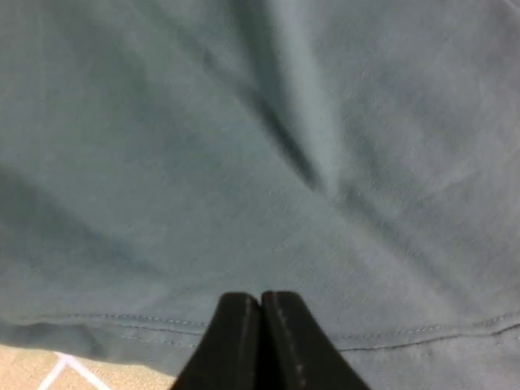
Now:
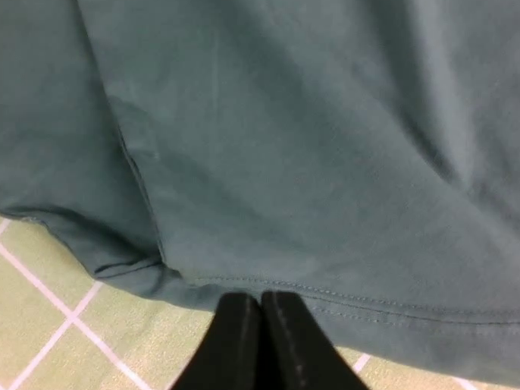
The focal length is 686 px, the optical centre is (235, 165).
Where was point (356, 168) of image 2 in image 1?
[207, 177]
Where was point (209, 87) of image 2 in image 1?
[36, 84]
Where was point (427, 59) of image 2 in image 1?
[286, 47]
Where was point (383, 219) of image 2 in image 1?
[238, 236]
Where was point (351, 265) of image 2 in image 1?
[203, 290]
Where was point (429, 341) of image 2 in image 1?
hidden
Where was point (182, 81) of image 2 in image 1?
[4, 77]
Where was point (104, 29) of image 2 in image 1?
out of view
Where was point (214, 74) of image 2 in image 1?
[42, 68]
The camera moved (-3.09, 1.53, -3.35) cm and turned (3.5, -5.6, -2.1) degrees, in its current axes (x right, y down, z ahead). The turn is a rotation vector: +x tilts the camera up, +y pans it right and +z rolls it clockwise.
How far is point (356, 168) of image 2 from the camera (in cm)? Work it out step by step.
Same point in image 1: (207, 177)
Lens distortion: small
With the camera's turn undone = (207, 177) rotated by (-3.5, 5.6, 2.1) degrees = (273, 219)
Disparity in x = 273 - 356 = -83 px
Pixels from centre = 273 - 235 = 38 px
Depth = (focal length * move right - pixels from centre * move ahead) / disparity = (686 * (-3.09) - 38 * (-3.35)) / (-83) = (-2119.74 - (-127.3)) / (-83) = -1992.44 / (-83) = 24.0 cm
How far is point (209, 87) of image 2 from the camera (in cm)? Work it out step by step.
Same point in image 1: (36, 84)
Lens distortion: small
With the camera's turn undone = (36, 84) rotated by (-3.5, 5.6, 2.1) degrees = (110, 122)
Disparity in x = 110 - 209 = -99 px
Pixels from centre = 110 - 235 = -125 px
Depth = (focal length * move right - pixels from centre * move ahead) / disparity = (686 * (-3.09) - (-125) * (-3.35)) / (-99) = (-2119.74 - 418.75) / (-99) = -2538.49 / (-99) = 25.6 cm
